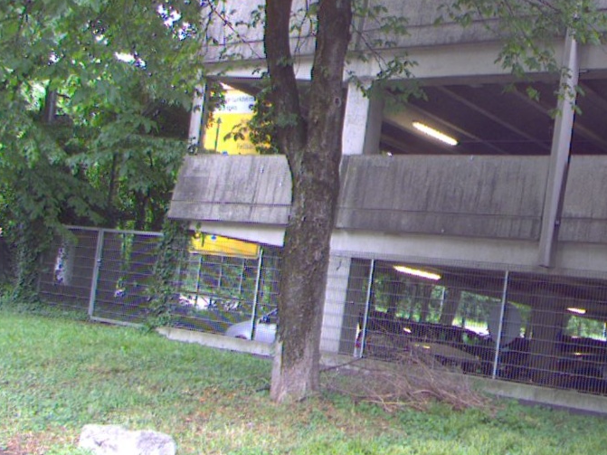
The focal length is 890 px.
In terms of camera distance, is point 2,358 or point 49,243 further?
point 49,243

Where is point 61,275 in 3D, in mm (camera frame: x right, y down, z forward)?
(-5847, 1232, 23903)

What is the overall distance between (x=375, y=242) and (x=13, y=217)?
40.1 feet

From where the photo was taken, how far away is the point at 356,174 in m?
14.9

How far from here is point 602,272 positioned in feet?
38.4

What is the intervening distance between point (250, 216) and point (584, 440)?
30.9ft

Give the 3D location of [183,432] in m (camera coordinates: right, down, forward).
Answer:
(-0.98, 1.66, 7.69)

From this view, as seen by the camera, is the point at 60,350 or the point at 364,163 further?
the point at 364,163

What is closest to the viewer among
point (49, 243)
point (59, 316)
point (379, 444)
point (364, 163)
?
point (379, 444)

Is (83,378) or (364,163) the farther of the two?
(364,163)

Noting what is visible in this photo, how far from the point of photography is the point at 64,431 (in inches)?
301

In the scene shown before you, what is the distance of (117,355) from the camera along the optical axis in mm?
12552

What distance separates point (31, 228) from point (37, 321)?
4.19m

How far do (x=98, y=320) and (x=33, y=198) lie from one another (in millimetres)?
2563

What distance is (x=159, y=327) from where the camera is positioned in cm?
1749

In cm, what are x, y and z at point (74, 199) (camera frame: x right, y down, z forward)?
(-451, -47, 1963)

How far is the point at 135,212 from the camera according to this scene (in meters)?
25.2

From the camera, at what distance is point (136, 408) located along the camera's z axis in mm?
8650

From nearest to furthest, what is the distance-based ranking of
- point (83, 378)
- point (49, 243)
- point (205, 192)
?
1. point (83, 378)
2. point (205, 192)
3. point (49, 243)

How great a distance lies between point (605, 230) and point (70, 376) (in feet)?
22.5

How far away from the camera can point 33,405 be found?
8.52 meters

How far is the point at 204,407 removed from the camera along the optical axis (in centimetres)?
905

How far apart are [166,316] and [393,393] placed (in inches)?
326
